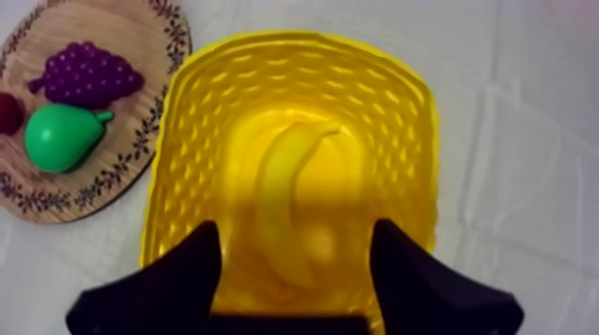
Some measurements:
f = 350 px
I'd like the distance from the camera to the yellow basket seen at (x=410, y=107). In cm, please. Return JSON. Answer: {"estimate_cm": 25.2}
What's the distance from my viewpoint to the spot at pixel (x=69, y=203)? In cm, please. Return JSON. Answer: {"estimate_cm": 27.9}
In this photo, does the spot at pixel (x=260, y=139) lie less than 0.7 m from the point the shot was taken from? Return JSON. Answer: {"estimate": true}
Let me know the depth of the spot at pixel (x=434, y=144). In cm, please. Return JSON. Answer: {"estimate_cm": 22.1}
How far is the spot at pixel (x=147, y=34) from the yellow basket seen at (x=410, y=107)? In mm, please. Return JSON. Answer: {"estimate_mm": 280}
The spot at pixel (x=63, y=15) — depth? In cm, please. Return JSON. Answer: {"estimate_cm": 32.5}
